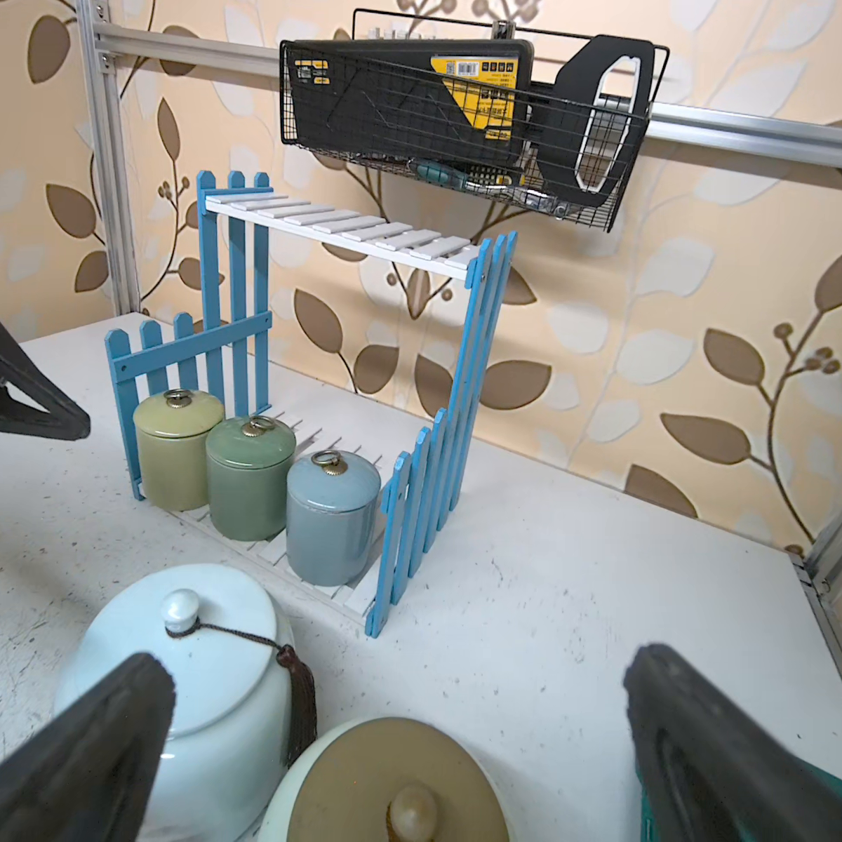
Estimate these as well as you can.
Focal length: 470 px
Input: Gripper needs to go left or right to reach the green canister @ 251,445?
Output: Left
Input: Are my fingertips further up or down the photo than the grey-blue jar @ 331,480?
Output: Down
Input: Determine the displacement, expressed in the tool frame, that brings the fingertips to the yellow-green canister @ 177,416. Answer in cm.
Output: 20.4 cm left, 11.2 cm down and 32.8 cm forward
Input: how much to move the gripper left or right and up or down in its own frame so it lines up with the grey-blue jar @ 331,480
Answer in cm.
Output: 5.2 cm left and 13.5 cm down
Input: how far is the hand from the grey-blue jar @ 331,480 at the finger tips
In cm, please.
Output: About 30.1 cm
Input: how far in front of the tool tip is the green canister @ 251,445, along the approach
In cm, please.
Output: About 30.1 cm
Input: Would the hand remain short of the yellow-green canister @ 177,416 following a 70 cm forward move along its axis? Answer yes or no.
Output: No
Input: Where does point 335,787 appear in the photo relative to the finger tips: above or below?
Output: Below
